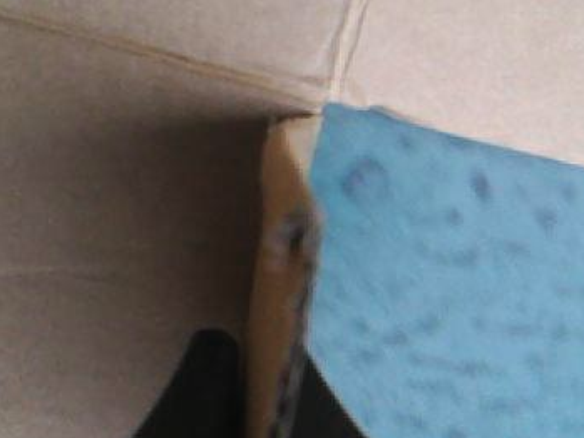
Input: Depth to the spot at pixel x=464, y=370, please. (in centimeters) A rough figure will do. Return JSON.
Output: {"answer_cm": 18}
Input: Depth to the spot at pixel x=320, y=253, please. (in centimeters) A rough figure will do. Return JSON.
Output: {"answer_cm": 15}
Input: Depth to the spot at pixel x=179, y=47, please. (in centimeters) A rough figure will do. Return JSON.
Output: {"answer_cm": 15}
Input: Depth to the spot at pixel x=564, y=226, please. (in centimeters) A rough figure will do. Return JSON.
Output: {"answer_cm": 17}
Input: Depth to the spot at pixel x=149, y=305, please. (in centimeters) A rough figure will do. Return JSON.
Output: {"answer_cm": 16}
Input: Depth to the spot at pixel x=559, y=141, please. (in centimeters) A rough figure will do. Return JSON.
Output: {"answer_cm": 17}
